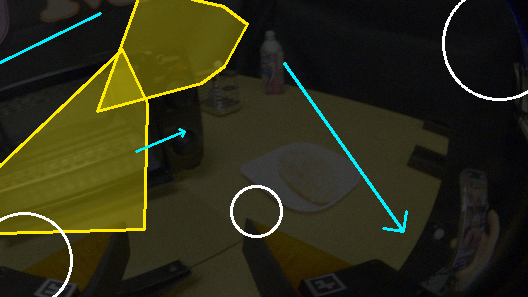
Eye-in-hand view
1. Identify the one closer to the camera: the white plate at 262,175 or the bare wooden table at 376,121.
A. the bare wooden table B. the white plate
B
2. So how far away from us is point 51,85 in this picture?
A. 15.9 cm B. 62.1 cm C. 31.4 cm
A
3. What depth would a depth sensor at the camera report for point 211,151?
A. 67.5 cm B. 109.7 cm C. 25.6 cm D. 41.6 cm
D
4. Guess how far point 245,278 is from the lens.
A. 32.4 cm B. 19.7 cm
B
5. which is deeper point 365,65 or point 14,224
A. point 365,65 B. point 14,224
A
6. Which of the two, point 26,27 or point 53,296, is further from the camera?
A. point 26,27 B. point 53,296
A
